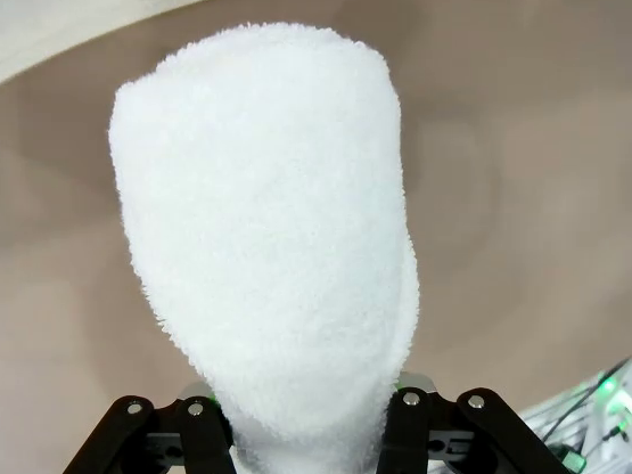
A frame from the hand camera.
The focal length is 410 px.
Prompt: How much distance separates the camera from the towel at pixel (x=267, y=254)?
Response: About 7.9 centimeters.

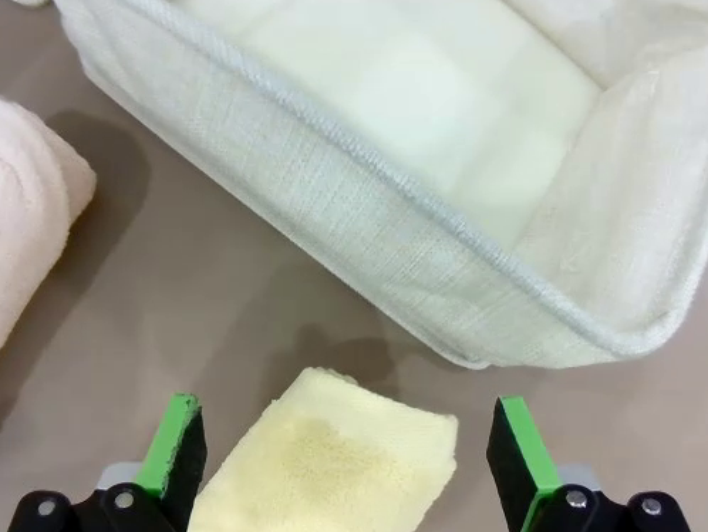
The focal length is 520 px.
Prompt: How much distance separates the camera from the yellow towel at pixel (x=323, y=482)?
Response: About 17.6 centimeters.

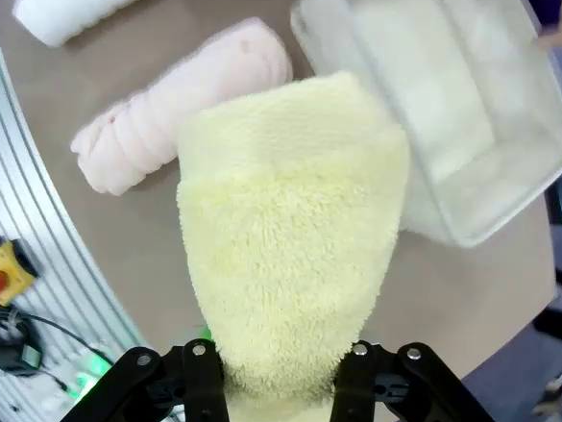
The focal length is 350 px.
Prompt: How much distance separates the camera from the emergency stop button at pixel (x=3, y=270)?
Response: About 40.6 centimeters.

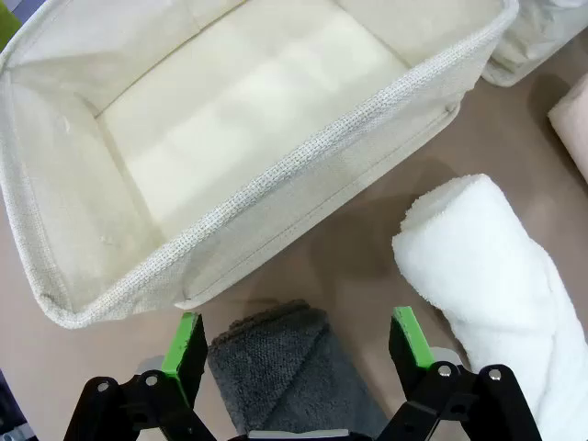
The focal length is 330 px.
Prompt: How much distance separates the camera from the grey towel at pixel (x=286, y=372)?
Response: About 16.7 centimeters.

